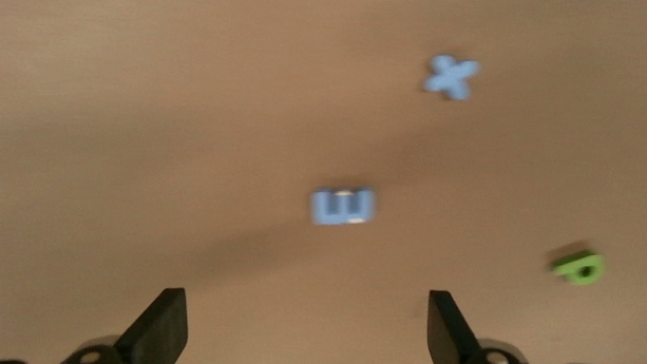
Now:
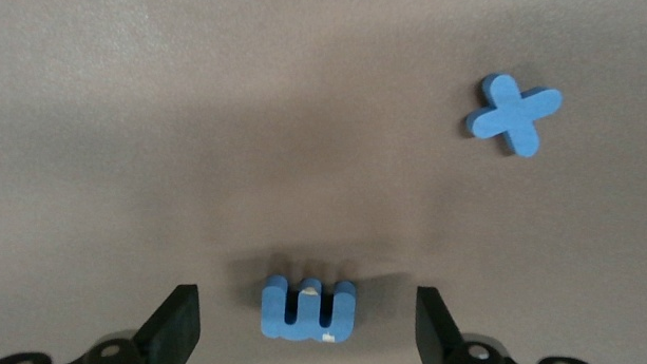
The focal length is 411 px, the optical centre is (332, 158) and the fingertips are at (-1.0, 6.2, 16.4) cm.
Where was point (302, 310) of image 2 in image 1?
[339, 204]
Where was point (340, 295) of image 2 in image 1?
[365, 192]
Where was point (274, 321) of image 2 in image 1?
[320, 214]
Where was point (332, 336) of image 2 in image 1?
[362, 218]
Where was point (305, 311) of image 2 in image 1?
[341, 205]
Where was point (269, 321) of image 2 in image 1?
[316, 215]
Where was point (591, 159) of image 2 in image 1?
[500, 98]
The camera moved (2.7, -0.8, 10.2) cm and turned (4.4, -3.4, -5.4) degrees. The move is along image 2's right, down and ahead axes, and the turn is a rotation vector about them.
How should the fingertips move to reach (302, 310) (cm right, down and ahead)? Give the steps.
Same point in image 1: (339, 204)
Lens distortion: small
Without the rotation = (339, 204) rotated by (-4.4, 3.4, 5.4) degrees = (358, 238)
Shift in y = 238 - 310 = -72 px
Pixels from centre = 238 - 158 = 80 px
Depth = (focal length × move down - pixels from centre × move ahead) / shift = (411 × (-0.8) - 80 × 10.2) / (-72) = (-328.8 - 816) / (-72) = -1144.8 / (-72) = 15.9 cm
Right of the camera = (x - centre x) × depth / focal length = (302 - 332) × 15.9 / 411 = -1.2 cm
Down from the camera = (y - centre y) × depth / focal length = (310 - 158) × 15.9 / 411 = 5.9 cm
From the fingertips = (right, down, depth) - fingertips = (-1.2, 5.9, 15.9) - (-1.0, 6.2, 16.4) = (-0.2, -0.3, -0.5) cm
If I closed now, would that point be between the fingertips? yes
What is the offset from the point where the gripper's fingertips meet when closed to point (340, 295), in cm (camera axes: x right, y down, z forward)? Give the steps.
Same point in image 1: (365, 192)
Lens distortion: small
Without the rotation = (365, 192) rotated by (-4.4, 3.4, 5.4) degrees = (385, 229)
Shift in y = 229 - 295 = -66 px
Pixels from centre = 229 - 158 = 71 px
Depth = (focal length × move down - pixels from centre × move ahead) / shift = (411 × (-0.8) - 71 × 10.2) / (-66) = (-328.8 - 724.2) / (-66) = -1053 / (-66) = 16.0 cm
Right of the camera = (x - centre x) × depth / focal length = (340 - 332) × 16.0 / 411 = 0.3 cm
Down from the camera = (y - centre y) × depth / focal length = (295 - 158) × 16.0 / 411 = 5.3 cm
From the fingertips = (right, down, depth) - fingertips = (0.3, 5.3, 16.0) - (-1.0, 6.2, 16.4) = (1.3, -0.9, -0.4) cm
If I closed now, would that point be between the fingertips? yes
